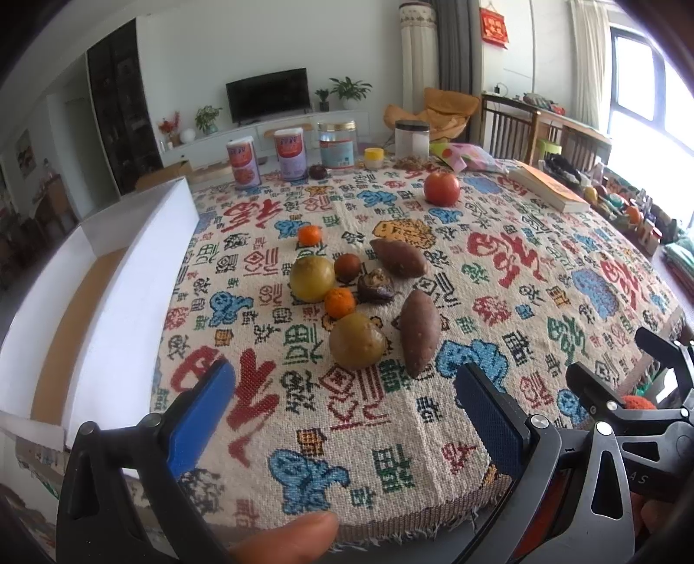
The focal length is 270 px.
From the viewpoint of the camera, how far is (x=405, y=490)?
0.151 m

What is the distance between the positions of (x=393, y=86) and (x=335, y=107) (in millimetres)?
720

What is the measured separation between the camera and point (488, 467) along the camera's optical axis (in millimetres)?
153

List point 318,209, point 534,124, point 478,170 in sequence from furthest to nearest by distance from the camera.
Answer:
point 534,124 > point 478,170 > point 318,209

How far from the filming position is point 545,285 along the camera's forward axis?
0.288 metres

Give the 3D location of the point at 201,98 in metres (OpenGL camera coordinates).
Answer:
(-1.545, 2.055, -2.076)

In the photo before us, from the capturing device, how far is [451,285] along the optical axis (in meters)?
0.302

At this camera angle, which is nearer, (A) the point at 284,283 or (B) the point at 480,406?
(B) the point at 480,406

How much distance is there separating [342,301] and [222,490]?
0.211 m

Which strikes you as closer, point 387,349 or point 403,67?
point 387,349

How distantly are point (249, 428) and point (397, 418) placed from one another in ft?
0.408

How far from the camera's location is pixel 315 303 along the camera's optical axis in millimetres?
286

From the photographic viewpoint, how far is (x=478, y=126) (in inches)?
77.58

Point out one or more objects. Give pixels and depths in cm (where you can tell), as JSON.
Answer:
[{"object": "patterned tablecloth", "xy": [499, 269], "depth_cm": 31.6}, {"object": "dark wrinkled fruit", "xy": [375, 286], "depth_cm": 27.7}, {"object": "white open box", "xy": [109, 278]}, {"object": "red apple", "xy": [441, 188], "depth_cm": 41.9}, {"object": "small brown fruit", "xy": [347, 268], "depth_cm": 30.7}]

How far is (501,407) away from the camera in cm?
7.4

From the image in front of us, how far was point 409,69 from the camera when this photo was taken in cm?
205.1

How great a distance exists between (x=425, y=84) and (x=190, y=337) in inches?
117.48

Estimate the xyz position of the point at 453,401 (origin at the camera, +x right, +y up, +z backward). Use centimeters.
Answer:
(9.4, -9.8, -20.1)
